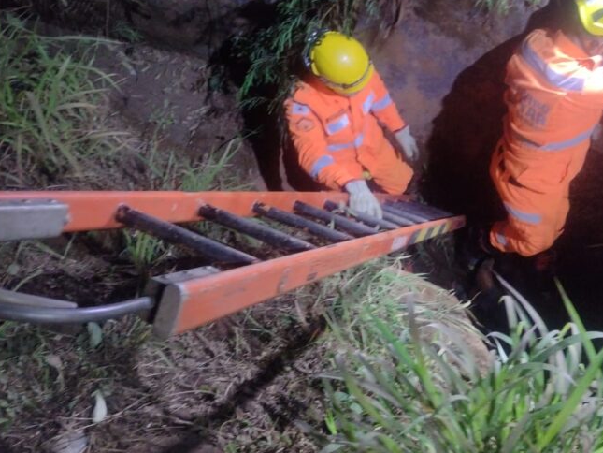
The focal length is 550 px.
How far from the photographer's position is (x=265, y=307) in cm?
219

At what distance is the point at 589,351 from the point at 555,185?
1.62 metres

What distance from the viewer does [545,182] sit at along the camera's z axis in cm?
299

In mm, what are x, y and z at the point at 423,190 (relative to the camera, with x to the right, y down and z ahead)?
(921, -276, 4069)

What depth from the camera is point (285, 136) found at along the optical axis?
10.8ft

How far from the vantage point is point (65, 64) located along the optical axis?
8.34 feet

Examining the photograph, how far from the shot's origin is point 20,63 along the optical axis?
2514 mm

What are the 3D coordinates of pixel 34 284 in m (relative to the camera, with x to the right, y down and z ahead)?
(-1.02, 0.21, 2.18)

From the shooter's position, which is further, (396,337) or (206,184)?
(206,184)

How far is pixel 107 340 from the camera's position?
2.00 metres

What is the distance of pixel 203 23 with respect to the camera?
10.9ft

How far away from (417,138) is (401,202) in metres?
0.59

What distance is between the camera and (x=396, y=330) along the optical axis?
2.21m

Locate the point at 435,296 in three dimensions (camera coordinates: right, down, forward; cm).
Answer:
(62, 32, 254)

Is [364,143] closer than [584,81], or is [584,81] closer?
[584,81]

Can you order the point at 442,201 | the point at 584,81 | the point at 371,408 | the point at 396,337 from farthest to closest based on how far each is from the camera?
the point at 442,201 > the point at 584,81 > the point at 396,337 > the point at 371,408

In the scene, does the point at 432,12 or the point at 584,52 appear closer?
the point at 584,52

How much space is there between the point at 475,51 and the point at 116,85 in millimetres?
2145

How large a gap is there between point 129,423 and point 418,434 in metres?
0.92

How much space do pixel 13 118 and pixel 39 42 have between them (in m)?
0.45

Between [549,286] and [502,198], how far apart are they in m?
1.12

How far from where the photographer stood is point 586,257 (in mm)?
3640

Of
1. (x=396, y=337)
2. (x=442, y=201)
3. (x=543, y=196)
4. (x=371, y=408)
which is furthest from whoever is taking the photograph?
(x=442, y=201)
